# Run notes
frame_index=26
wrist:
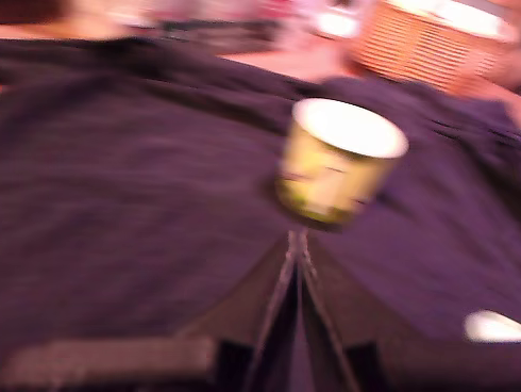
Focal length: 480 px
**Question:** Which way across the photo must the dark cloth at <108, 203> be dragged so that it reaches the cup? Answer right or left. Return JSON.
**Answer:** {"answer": "right"}

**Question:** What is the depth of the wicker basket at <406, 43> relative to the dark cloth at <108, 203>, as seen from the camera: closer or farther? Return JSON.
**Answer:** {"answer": "farther"}

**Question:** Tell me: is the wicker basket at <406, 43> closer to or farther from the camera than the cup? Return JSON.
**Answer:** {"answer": "farther"}

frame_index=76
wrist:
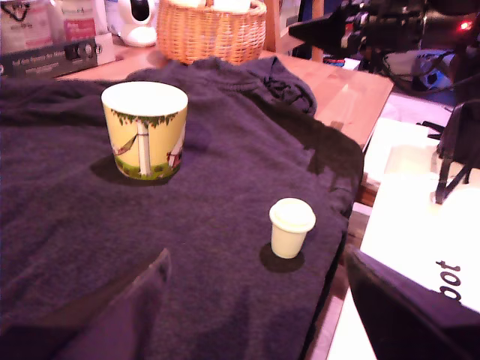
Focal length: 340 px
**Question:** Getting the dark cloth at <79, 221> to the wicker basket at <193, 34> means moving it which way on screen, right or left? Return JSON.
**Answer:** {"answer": "right"}

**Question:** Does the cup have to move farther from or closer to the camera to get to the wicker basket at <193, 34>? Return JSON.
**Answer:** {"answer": "farther"}

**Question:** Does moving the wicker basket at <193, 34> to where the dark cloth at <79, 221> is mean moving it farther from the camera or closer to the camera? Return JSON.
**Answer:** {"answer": "closer"}

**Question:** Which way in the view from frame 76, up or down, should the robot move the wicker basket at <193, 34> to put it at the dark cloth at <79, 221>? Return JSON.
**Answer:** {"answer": "down"}

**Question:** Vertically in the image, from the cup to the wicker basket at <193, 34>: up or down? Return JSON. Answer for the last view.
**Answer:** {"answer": "up"}

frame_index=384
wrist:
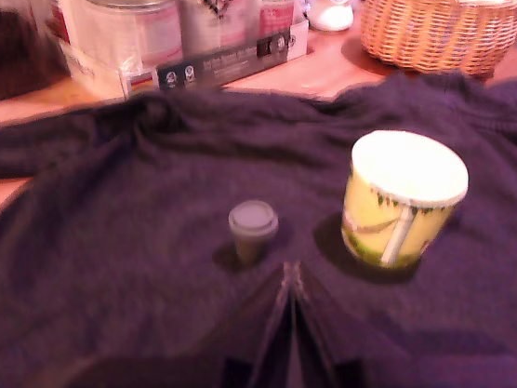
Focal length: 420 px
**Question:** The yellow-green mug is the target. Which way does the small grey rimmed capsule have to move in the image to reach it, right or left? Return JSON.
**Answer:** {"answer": "right"}

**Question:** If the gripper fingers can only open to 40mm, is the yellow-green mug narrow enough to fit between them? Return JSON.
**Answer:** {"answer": false}

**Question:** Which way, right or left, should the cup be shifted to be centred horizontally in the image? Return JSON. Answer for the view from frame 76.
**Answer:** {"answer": "right"}

